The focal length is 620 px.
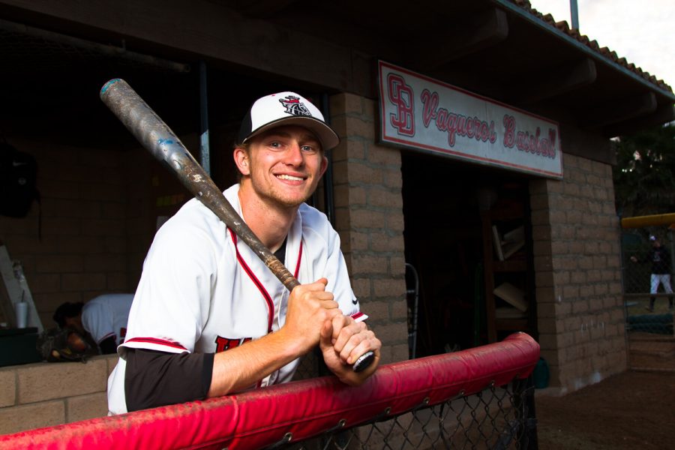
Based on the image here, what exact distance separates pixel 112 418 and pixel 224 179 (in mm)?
3683

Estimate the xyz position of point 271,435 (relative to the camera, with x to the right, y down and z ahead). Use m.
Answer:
(-0.13, 0.41, 1.19)

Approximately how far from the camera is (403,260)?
15.3 ft

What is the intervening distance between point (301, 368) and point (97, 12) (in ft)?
8.15

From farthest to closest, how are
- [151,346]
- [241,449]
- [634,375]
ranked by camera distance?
[634,375] > [151,346] > [241,449]

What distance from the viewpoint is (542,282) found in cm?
665

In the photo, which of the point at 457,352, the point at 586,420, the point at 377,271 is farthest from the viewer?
the point at 586,420

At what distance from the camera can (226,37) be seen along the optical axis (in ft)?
12.0

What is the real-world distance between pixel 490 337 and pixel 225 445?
620cm

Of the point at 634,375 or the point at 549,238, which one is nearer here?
the point at 549,238

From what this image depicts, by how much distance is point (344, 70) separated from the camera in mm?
4383

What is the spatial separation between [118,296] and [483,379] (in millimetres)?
4043

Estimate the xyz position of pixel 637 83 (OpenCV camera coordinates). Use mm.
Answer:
(3160, -1487, 6492)

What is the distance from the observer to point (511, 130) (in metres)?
6.03

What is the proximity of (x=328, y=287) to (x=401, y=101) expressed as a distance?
2.92 metres

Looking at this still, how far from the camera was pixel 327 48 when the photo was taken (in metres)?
4.30

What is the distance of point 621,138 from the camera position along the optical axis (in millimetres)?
19953

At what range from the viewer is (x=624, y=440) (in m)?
5.08

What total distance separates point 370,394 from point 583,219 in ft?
21.7

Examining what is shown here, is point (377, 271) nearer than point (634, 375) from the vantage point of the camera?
Yes

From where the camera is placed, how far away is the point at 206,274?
1.58 m

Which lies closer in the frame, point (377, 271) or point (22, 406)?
point (22, 406)

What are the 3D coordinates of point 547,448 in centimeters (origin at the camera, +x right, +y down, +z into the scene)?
(165, 176, 484)
